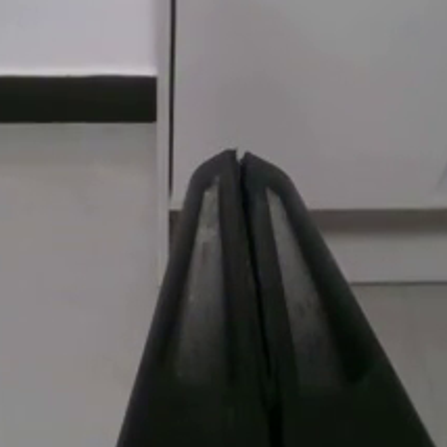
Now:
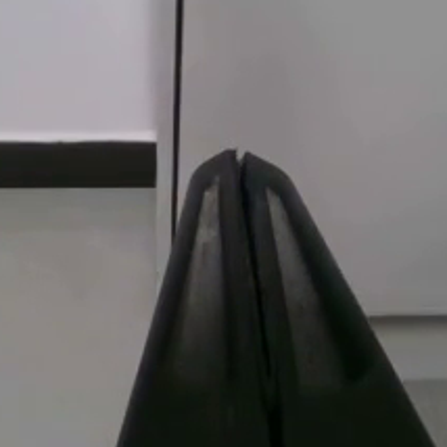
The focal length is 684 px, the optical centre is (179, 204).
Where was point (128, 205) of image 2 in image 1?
[131, 139]
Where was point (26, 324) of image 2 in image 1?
[39, 236]
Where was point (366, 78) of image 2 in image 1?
out of view
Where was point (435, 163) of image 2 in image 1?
[393, 48]
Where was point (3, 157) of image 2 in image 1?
[17, 90]
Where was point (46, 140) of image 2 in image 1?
[56, 74]
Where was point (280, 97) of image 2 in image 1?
out of view
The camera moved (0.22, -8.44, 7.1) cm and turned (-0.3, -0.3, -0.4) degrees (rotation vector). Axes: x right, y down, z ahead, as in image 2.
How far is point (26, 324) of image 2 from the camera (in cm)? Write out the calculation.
Same point in image 1: (39, 236)
Lens distortion: small
Without the rotation = (39, 236) rotated by (0.3, 0.3, 0.4) degrees = (43, 231)
Shift in y = 231 - 324 = -93 px
Pixels from centre = 231 - 204 = 27 px
Depth = (focal length × move down - pixels from centre × move ahead) / shift = (684 × (-8.44) - 27 × 7.1) / (-93) = (-5772.96 - 191.7) / (-93) = -5964.66 / (-93) = 64.1 cm
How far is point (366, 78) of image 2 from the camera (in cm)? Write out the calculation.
Same point in image 1: out of view, so can't triangulate
Depth ≈ 33.7 cm
